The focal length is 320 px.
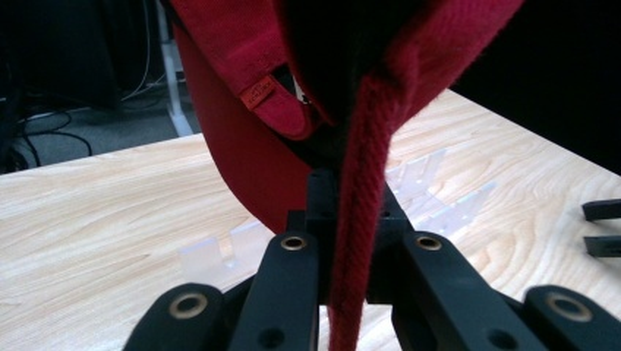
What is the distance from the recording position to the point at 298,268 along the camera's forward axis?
0.064 m

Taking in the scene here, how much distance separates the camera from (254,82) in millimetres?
140

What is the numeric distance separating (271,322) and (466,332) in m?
0.031

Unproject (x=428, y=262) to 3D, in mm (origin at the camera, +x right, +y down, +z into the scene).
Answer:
(25, 18, 67)

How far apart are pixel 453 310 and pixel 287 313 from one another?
0.092ft

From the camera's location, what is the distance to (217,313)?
5.5cm

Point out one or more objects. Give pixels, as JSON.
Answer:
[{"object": "red cloth", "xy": [366, 110]}]

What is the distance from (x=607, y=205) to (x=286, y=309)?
59.0 centimetres

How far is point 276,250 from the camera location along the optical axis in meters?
0.070

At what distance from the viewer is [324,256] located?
3.18 inches

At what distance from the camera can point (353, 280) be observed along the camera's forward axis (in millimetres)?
70

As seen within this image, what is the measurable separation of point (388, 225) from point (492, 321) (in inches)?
1.23

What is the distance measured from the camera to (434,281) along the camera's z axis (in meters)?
0.061

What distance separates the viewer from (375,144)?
0.195 ft

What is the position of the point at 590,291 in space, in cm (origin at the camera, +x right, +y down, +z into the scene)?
(34.1, 14.1, 38.4)
